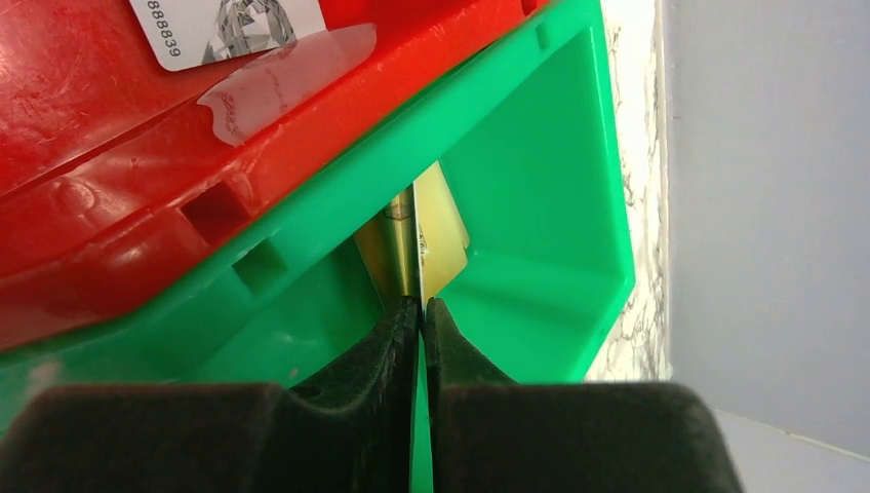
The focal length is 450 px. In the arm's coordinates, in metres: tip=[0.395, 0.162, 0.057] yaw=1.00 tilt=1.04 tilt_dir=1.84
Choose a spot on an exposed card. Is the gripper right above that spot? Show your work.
Exposed card: at (200, 31)
Where the gripper would land: (361, 289)
Error right in the picture ≈ -0.051 m
Error up in the picture ≈ 0.083 m
Picture right, in the arm's axes = (cos(yaw), sin(yaw)) = (cos(1.00), sin(1.00)) = (0.540, 0.841)
Picture up, in the arm's axes = (-sin(yaw), cos(yaw)) = (-0.841, 0.540)
Move = error right × picture right + error up × picture up = -0.051 × (0.540, 0.841) + 0.083 × (-0.841, 0.540) = (-0.097, 0.002) m
New position = tip + move = (0.395, 0.162) + (-0.097, 0.002) = (0.298, 0.164) m
Distance to move = √((-0.097)² + 0.002²) = 0.097 m
Lined up (within 0.02 m)? 0.097 ≥ 0.02, so no
